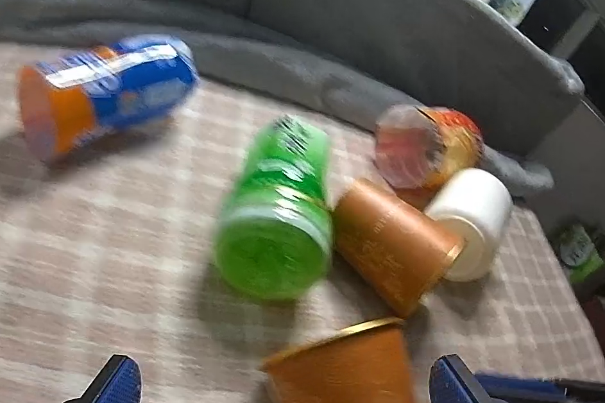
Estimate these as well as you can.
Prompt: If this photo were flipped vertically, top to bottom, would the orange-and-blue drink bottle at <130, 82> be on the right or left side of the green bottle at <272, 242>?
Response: left

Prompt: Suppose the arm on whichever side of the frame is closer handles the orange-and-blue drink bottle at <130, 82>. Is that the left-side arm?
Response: yes

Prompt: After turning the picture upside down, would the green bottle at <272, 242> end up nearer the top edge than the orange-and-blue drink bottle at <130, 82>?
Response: yes

